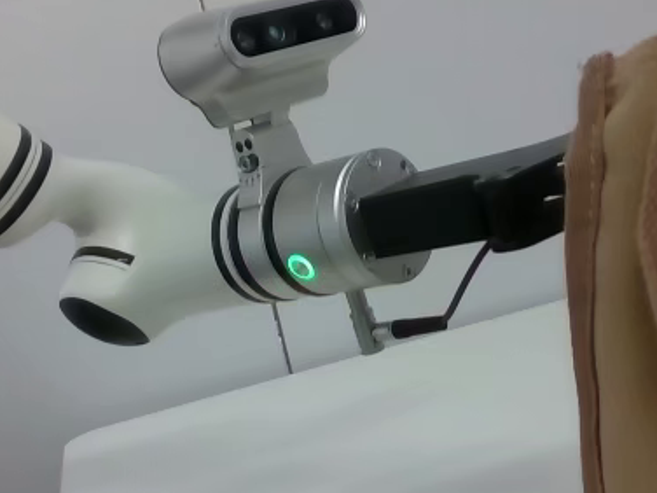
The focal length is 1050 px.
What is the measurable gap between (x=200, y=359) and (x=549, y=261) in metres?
0.318

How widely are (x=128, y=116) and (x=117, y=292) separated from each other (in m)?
0.310

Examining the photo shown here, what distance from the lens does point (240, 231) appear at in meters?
0.516

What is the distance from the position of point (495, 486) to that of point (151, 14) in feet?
1.548

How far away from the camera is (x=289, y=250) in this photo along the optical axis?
0.494m

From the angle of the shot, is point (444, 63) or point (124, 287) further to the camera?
point (444, 63)

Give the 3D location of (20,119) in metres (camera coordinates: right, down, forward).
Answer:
(-0.237, -0.097, 0.823)

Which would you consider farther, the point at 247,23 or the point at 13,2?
the point at 13,2

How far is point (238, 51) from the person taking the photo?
46.8 cm

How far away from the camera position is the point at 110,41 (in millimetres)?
833

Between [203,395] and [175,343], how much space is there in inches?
1.96

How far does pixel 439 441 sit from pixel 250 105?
262 millimetres

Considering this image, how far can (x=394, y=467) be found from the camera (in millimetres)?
621

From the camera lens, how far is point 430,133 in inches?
35.47

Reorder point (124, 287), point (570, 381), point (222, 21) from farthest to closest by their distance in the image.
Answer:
point (570, 381)
point (124, 287)
point (222, 21)

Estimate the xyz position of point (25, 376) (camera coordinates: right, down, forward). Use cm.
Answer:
(-24.0, 10.3, 83.8)

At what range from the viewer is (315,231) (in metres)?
0.480

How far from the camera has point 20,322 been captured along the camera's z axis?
0.834 metres

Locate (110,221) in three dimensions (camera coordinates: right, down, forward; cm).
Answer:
(-11.7, -1.4, 57.2)

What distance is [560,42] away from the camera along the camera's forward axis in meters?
0.921

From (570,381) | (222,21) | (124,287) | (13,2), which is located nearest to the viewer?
(222,21)

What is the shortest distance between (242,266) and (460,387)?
275 millimetres
